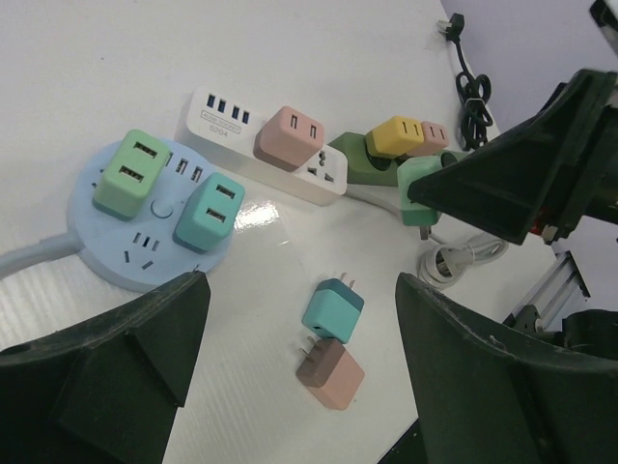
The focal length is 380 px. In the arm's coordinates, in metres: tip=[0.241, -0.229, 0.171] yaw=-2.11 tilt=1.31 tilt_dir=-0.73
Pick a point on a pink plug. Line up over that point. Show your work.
Pink plug: pixel (330, 375)
Spot straight below the gripper: (181, 320)
Offset right in the picture ~ 0.116 m
Offset up in the picture ~ -0.036 m
Picture right, in the arm's axes = (cos(yaw), sin(yaw)) = (cos(-2.11), sin(-2.11)) = (-0.513, -0.858)
Picture up, in the arm's axes = (-sin(yaw), cos(yaw)) = (0.858, -0.513)
Move = offset right * picture right + offset up * picture up = 0.116 * (-0.513, -0.858) + (-0.036) * (0.858, -0.513) = (-0.090, -0.081) m
Target = tip + move = (0.241, -0.229) + (-0.090, -0.081) = (0.151, -0.310) m
Distance to move = sqrt((-0.090)**2 + (-0.081)**2) = 0.121 m
Lined up already (within 0.02 m)? 0.121 >= 0.02, so no
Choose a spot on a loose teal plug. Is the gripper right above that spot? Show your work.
Loose teal plug: pixel (333, 307)
Spot straight below the gripper: (181, 320)
Offset right in the picture ~ 0.119 m
Offset up in the picture ~ 0.019 m
Picture right, in the arm's axes = (cos(yaw), sin(yaw)) = (cos(-2.11), sin(-2.11)) = (-0.513, -0.858)
Picture up, in the arm's axes = (-sin(yaw), cos(yaw)) = (0.858, -0.513)
Move = offset right * picture right + offset up * picture up = 0.119 * (-0.513, -0.858) + 0.019 * (0.858, -0.513) = (-0.045, -0.112) m
Target = tip + move = (0.241, -0.229) + (-0.045, -0.112) = (0.196, -0.341) m
Distance to move = sqrt((-0.045)**2 + (-0.112)**2) = 0.121 m
Lined up (within 0.02 m)? 0.121 >= 0.02, so no
